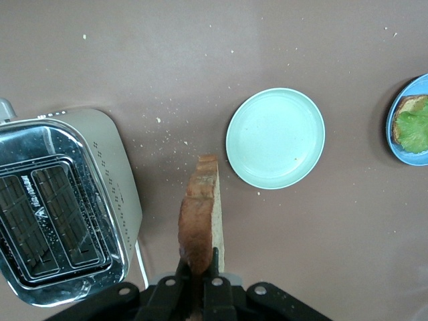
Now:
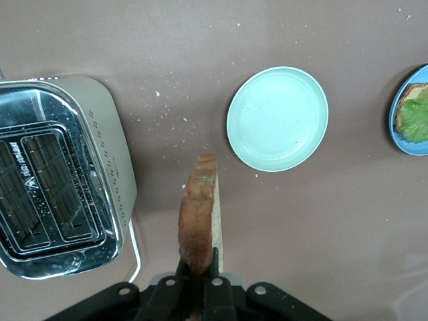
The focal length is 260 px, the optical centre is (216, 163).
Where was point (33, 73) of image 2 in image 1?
[43, 108]
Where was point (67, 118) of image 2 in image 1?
[73, 151]
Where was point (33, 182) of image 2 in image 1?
[42, 212]
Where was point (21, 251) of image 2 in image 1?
[31, 278]
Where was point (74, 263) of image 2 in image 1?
[84, 287]
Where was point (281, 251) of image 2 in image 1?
[289, 267]
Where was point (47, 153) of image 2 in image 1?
[56, 183]
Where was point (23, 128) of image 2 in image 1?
[33, 162]
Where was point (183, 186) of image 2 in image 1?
hidden
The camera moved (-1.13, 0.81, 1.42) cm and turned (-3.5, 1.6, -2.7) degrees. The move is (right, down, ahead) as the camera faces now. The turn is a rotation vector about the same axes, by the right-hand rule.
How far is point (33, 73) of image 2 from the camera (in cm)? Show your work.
Match in image 1: (43, 108)
Lens distortion: small
With the camera's turn undone = (43, 108) rotated by (3.5, -1.6, 2.7) degrees = (33, 81)
Disparity in y = 81 − 73 = 8 px, too small to triangulate
Estimated depth ≈ 41.2 cm
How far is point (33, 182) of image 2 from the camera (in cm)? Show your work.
Match in image 1: (42, 212)
Lens distortion: small
With the camera's turn undone = (42, 212) rotated by (3.5, -1.6, 2.7) degrees = (31, 188)
Disparity in y = 188 − 182 = 6 px, too small to triangulate
Estimated depth ≈ 29.3 cm
